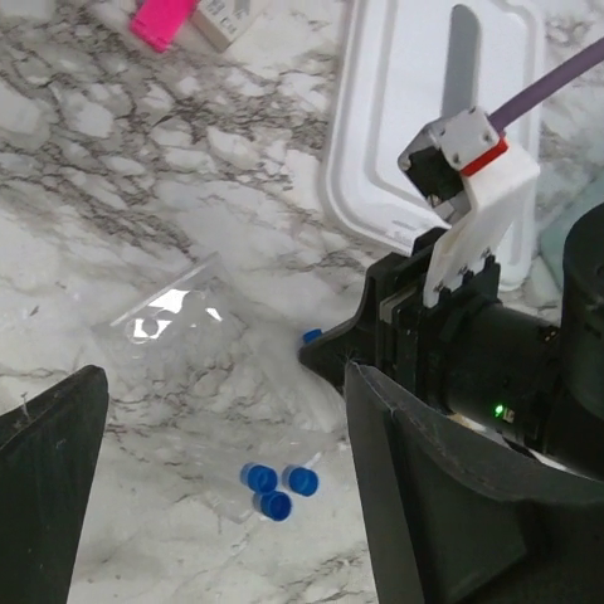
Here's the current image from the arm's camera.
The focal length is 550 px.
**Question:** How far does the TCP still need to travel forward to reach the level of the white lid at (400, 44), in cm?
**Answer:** About 34.8 centimeters along the axis.

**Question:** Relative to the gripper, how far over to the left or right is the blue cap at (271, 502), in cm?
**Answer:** Probably 1.4 centimeters right.

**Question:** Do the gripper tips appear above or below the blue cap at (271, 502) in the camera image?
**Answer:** The gripper tips appear above the blue cap at (271, 502) in the camera image.

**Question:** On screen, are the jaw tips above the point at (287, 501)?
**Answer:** Yes.

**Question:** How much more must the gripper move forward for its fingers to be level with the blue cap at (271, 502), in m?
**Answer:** About 0.009 meters along the axis.

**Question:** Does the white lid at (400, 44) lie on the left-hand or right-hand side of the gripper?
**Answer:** Right, I think.

